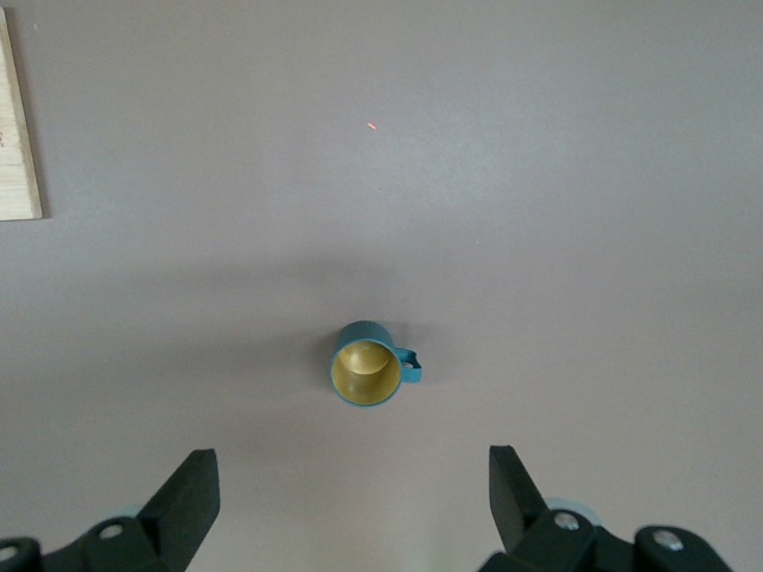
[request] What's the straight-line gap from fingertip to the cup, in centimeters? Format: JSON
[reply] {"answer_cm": 44.2}
